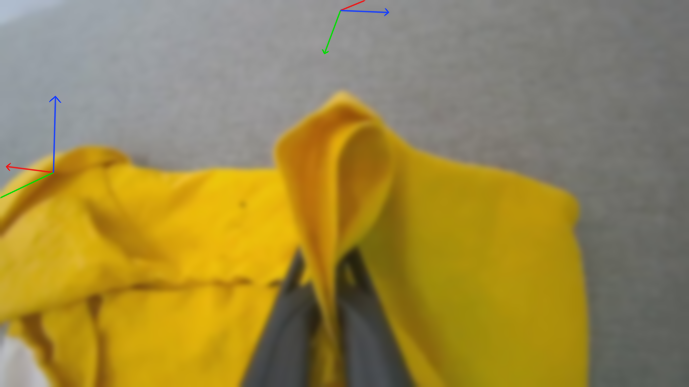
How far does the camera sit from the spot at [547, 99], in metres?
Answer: 0.162 m
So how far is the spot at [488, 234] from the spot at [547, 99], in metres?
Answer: 0.077 m
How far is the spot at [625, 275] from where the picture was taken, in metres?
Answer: 0.131 m
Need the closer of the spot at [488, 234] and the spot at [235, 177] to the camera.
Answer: the spot at [488, 234]
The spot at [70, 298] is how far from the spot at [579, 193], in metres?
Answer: 0.238 m
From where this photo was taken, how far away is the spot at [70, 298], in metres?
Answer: 0.160 m
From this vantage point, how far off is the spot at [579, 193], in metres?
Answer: 0.144 m
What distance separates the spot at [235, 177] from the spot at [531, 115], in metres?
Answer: 0.146 m
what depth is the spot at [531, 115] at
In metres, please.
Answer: 0.160 m
